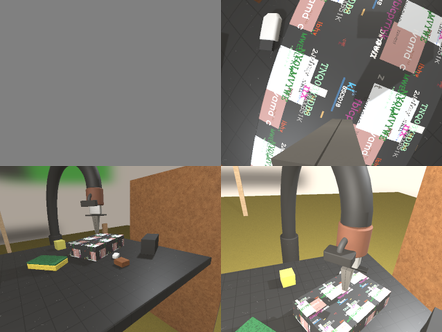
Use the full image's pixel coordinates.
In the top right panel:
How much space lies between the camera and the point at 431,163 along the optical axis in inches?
7.58

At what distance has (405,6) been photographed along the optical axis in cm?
12.6

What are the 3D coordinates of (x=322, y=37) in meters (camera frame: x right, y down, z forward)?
(-0.008, -0.038, 0.140)

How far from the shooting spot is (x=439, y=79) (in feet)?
0.421

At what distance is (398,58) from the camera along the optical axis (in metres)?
0.132

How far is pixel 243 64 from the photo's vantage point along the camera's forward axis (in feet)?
0.710

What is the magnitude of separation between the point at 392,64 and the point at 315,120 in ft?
0.271

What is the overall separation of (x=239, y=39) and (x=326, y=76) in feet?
0.518

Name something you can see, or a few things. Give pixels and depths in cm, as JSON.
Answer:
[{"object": "plug", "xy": [269, 31], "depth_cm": 19.1}, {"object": "box", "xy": [356, 76], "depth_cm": 13.9}]

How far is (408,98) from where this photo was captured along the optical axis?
0.134 m

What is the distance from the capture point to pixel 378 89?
0.137 m

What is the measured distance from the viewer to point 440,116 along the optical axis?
0.606ft

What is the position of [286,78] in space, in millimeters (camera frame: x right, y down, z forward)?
(-41, -4, 148)
